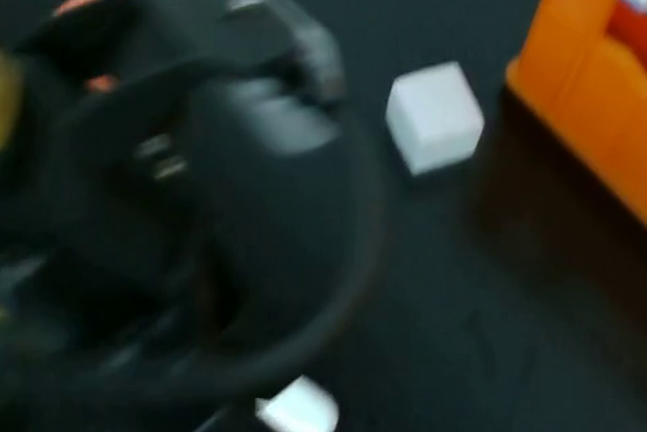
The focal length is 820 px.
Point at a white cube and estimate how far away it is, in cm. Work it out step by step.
Location: (436, 116)
Opposite edges: (418, 69), (449, 165)
Span in the image = sqrt((449 - 418)**2 + (165 - 69)**2) = 101 px
Physical span ~ 4.7 cm
Distance from the camera = focal length * physical span / span in the image = 820 * 4.7 / 101 = 38.2 cm
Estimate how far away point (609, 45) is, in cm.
35.0
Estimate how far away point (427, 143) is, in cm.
38.3
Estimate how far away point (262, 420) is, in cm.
34.6
